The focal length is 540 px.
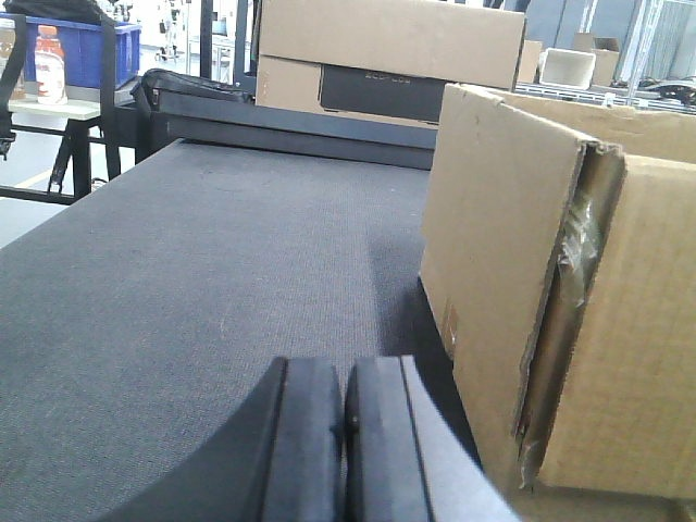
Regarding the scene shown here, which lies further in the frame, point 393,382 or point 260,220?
point 260,220

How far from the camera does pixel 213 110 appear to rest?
1026 millimetres

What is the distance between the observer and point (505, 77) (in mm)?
1091

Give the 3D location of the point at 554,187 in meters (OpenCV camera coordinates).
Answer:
(0.095, -0.022, 0.235)

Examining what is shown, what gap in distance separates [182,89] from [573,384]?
4.757 feet

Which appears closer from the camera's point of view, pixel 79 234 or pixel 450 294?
pixel 450 294

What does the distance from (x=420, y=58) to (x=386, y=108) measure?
0.114 metres

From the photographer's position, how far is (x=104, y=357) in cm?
36.9

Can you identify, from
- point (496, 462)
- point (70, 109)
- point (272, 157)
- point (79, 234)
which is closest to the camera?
point (496, 462)

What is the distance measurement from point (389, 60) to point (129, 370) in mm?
850

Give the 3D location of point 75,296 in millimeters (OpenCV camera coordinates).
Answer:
(-212, 48, 441)

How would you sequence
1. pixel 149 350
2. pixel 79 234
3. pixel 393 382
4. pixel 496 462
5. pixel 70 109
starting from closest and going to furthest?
pixel 393 382 < pixel 496 462 < pixel 149 350 < pixel 79 234 < pixel 70 109

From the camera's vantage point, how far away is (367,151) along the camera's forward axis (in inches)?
42.59

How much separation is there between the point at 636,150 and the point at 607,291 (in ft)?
1.176

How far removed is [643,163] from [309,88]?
89.8 centimetres

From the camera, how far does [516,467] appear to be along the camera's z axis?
26.8 centimetres

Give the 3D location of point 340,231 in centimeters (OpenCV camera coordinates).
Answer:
(0.7, -0.7, 66.6)

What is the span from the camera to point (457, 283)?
15.63 inches

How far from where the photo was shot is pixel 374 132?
1.067 meters

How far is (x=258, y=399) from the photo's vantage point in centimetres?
9.0

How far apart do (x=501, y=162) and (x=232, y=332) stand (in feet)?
0.775

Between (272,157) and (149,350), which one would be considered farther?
(272,157)

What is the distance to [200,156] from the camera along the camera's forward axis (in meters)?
0.956
